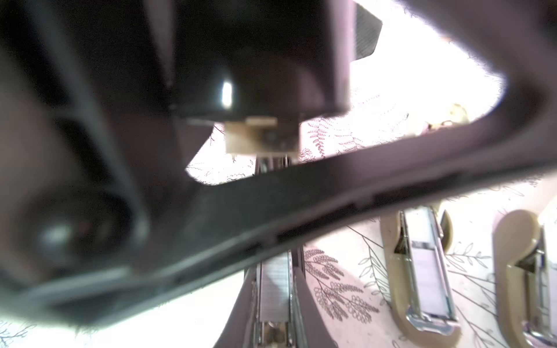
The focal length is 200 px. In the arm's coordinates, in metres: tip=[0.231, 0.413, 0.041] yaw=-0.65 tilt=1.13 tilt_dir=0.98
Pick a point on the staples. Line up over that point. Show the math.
Staples: at (276, 286)
Spot straight below the gripper: (279, 290)
Error right in the picture ≈ 0.004 m
Error up in the picture ≈ -0.005 m (measured parallel to the ground, though from here the point appears above the landing spot)
Picture right, in the arm's axes = (cos(yaw), sin(yaw)) = (cos(-0.65), sin(-0.65)) = (0.796, -0.605)
Picture up, in the arm's axes = (-sin(yaw), cos(yaw)) = (0.605, 0.796)
Move = error right * picture right + error up * picture up = 0.004 * (0.796, -0.605) + (-0.005) * (0.605, 0.796) = (0.000, -0.006) m
New position = tip + move = (0.231, 0.413) + (0.000, -0.006) = (0.231, 0.407) m
Length of the move = sqrt(0.000^2 + (-0.006)^2) = 0.006 m
Lined up before the move (within 0.02 m)? 0.006 < 0.02, so yes
